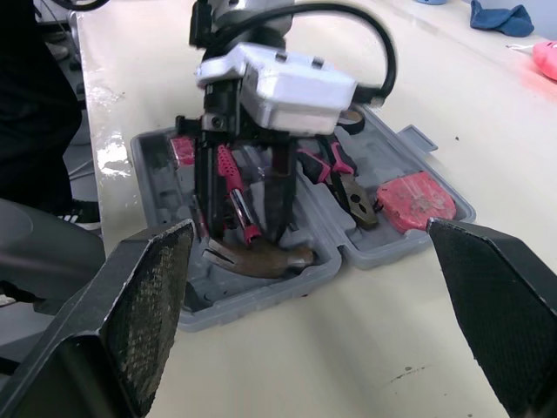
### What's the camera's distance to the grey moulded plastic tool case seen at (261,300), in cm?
About 22.2 centimeters.

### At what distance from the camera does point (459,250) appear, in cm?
About 8.5 centimeters.

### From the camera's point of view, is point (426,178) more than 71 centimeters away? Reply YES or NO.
NO.

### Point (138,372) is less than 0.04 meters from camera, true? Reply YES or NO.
NO.

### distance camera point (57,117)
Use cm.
About 82.8 centimeters.

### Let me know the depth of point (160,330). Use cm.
About 7.3 centimeters.

